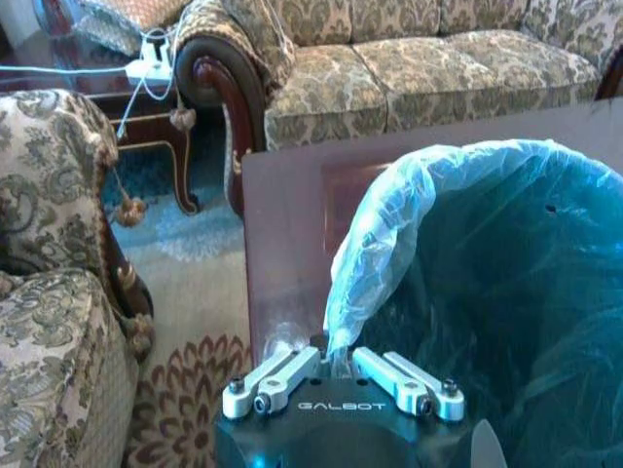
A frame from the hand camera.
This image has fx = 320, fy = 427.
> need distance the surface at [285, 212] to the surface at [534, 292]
58.4 centimeters
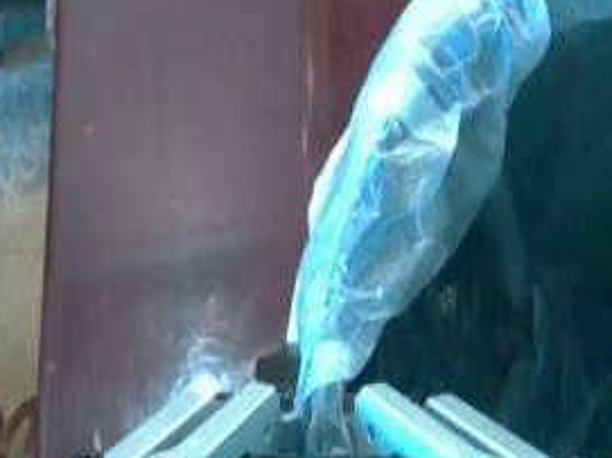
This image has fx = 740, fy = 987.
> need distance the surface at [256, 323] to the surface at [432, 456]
40.9 centimeters
